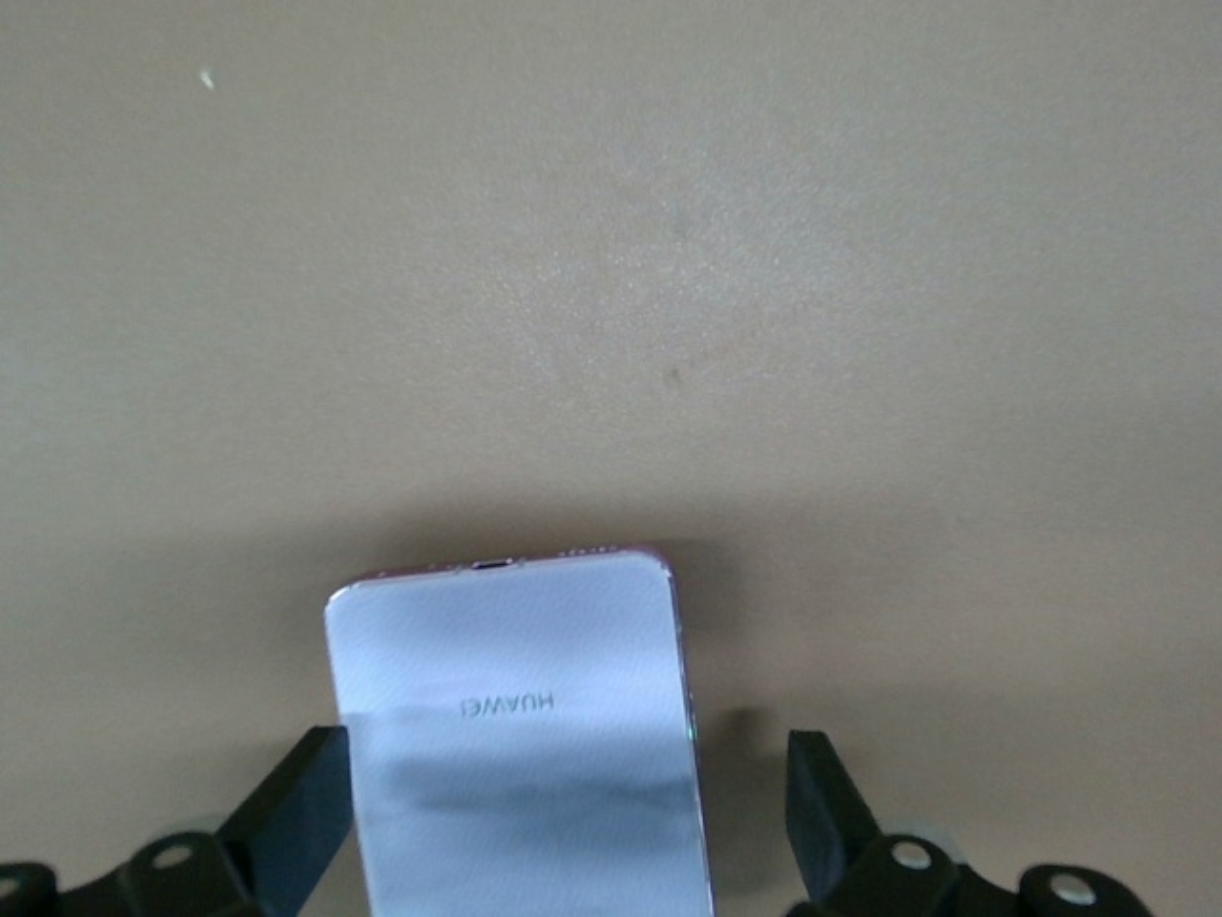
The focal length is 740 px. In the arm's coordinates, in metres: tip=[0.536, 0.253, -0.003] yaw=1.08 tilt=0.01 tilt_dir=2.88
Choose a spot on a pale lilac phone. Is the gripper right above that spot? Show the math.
Pale lilac phone: pixel (522, 736)
Going straight down, the gripper lands at: (570, 746)
Gap right in the picture ~ -0.009 m
Gap up in the picture ~ 0.006 m
Picture right, in the arm's axes = (cos(yaw), sin(yaw)) = (cos(1.08), sin(1.08)) = (0.471, 0.882)
Picture up, in the arm's axes = (-sin(yaw), cos(yaw)) = (-0.882, 0.471)
Move = gap right * picture right + gap up * picture up = -0.009 * (0.471, 0.882) + 0.006 * (-0.882, 0.471) = (-0.010, -0.005) m
Target = tip + move = (0.536, 0.253) + (-0.010, -0.005) = (0.526, 0.248) m
Length of the move = sqrt((-0.010)**2 + (-0.005)**2) = 0.011 m
Lined up (within 0.02 m)? 0.011 < 0.02, so yes
